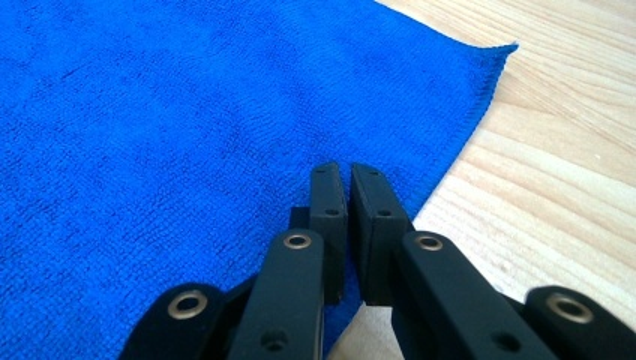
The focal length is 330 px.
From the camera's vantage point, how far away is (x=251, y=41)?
164 millimetres

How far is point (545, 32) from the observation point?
172 millimetres

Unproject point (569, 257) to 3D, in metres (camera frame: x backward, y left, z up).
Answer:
(-0.112, -0.087, -0.027)

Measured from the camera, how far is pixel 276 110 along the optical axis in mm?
136

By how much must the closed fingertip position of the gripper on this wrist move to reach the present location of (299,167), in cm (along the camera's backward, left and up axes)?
(-0.5, 1.5, 1.1)

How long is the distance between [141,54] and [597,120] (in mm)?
214

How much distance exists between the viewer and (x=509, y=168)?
0.129 metres

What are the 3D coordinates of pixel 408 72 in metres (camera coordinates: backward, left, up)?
(-0.152, -0.043, 0.050)

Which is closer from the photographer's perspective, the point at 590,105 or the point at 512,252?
the point at 512,252

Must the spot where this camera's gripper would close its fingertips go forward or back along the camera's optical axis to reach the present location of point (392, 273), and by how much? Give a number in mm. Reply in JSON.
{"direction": "back", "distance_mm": 37}

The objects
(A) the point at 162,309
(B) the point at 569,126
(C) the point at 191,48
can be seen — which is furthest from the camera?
(C) the point at 191,48

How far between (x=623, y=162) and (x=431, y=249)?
122 millimetres

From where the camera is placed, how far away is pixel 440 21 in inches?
6.80

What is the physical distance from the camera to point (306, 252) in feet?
0.221

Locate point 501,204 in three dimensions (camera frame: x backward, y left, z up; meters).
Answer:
(-0.121, -0.069, -0.009)

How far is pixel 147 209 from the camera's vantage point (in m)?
0.105

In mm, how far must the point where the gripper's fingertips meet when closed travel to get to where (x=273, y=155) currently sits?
31

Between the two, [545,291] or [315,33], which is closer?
[545,291]

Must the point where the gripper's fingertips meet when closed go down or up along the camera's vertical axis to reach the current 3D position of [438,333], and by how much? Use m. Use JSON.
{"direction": "down", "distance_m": 0.021}

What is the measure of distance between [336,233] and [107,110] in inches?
4.70

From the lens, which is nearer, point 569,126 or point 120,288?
point 120,288

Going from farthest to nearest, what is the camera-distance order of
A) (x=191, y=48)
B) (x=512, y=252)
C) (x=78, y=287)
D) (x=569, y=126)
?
(x=191, y=48) → (x=569, y=126) → (x=512, y=252) → (x=78, y=287)

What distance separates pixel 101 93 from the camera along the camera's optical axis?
14.3 cm

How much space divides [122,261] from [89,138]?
6.0 cm

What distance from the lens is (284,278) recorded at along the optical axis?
0.062 m

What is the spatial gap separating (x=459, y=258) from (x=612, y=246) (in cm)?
9.1
